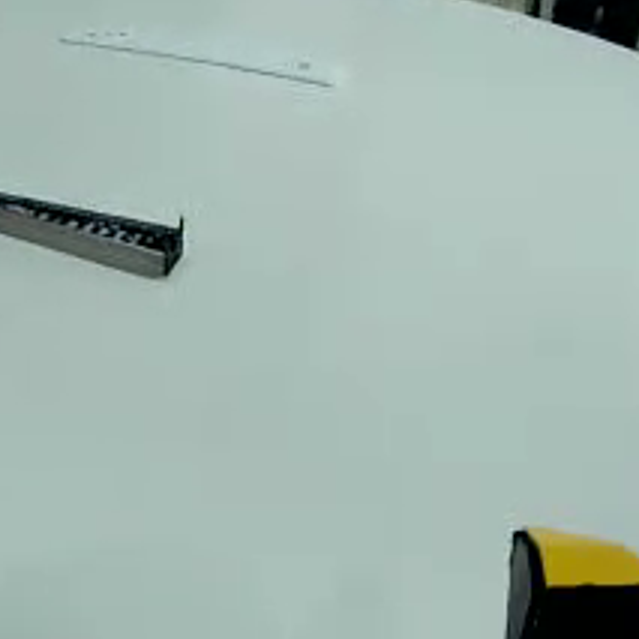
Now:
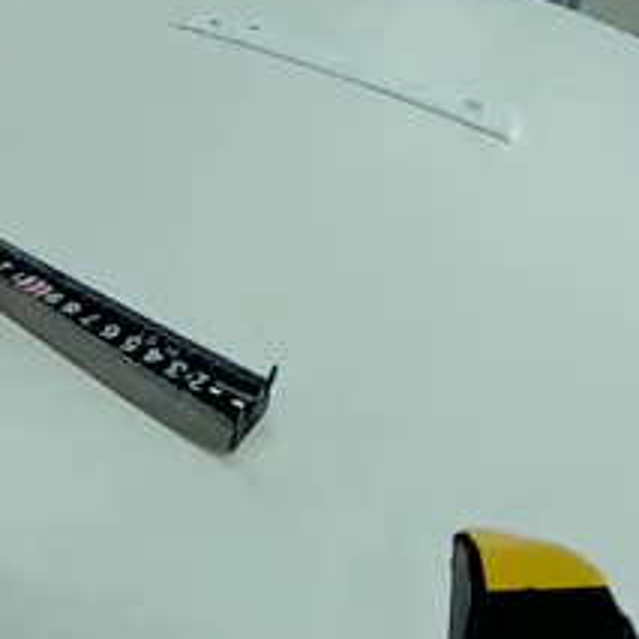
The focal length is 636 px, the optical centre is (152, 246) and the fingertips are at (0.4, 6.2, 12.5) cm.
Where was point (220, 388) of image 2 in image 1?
[149, 240]
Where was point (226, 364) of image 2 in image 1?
[151, 225]
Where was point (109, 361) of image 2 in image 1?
[74, 240]
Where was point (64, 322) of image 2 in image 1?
[39, 226]
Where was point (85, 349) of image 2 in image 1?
[55, 239]
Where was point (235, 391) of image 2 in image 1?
[158, 240]
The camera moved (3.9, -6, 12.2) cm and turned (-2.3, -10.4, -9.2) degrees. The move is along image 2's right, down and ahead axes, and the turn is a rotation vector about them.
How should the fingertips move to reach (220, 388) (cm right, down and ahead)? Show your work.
In image 1: (149, 240)
Lens distortion: small
Without the rotation = (149, 240) rotated by (2.3, 10.4, 9.2) degrees = (268, 223)
Shift in y = 223 − 388 = -165 px
Pixels from centre = 223 − 246 = -23 px
Depth = (focal length × move down − pixels from centre × move ahead) / shift = (636 × (-6) − (-23) × 12.2) / (-165) = (-3816 − (-280.6)) / (-165) = -3535.4 / (-165) = 21.4 cm
Right of the camera = (x − centre x) × depth / focal length = (220 − 152) × 21.4 / 636 = 2.3 cm
Down from the camera = (y − centre y) × depth / focal length = (388 − 246) × 21.4 / 636 = 4.8 cm
Offset = (right, down, depth) − fingertips = (2.3, 4.8, 21.4) − (0.4, 6.2, 12.5) = (1.9, -1.4, 8.9) cm
If I closed now, would that point be between the fingertips? no
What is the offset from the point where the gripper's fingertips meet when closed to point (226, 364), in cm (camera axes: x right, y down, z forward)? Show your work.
In image 1: (151, 225)
Lens distortion: small
Without the rotation = (151, 225) rotated by (2.3, 10.4, 9.2) degrees = (273, 208)
Shift in y = 208 − 364 = -156 px
Pixels from centre = 208 − 246 = -38 px
Depth = (focal length × move down − pixels from centre × move ahead) / shift = (636 × (-6) − (-38) × 12.2) / (-156) = (-3816 − (-463.6)) / (-156) = -3352.4 / (-156) = 21.5 cm
Right of the camera = (x − centre x) × depth / focal length = (226 − 152) × 21.5 / 636 = 2.5 cm
Down from the camera = (y − centre y) × depth / focal length = (364 − 246) × 21.5 / 636 = 4.0 cm
Offset = (right, down, depth) − fingertips = (2.5, 4.0, 21.5) − (0.4, 6.2, 12.5) = (2.1, -2.2, 9.0) cm
If I closed now, would that point be between the fingertips? no
